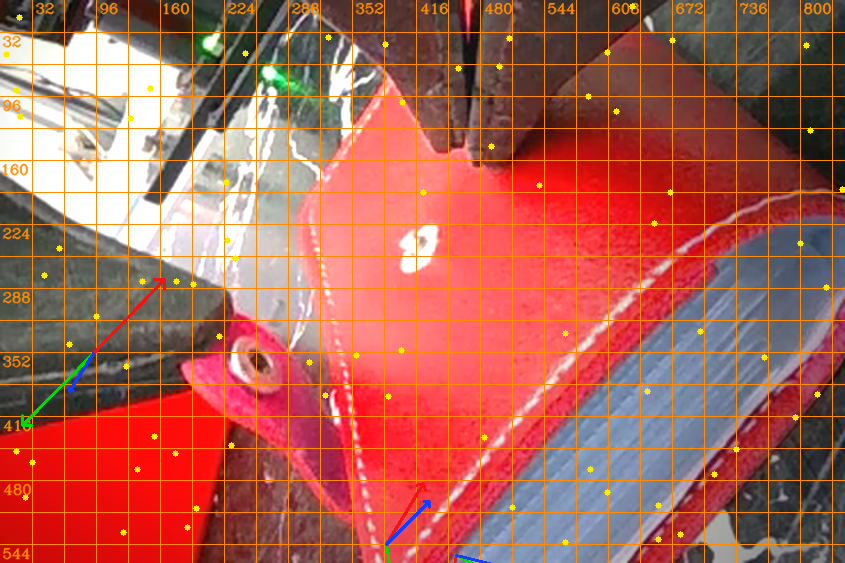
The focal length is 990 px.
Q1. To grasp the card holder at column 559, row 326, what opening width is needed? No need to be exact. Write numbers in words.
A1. seven centimetres

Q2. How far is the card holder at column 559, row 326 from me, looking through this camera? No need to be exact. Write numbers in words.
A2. eleven centimetres

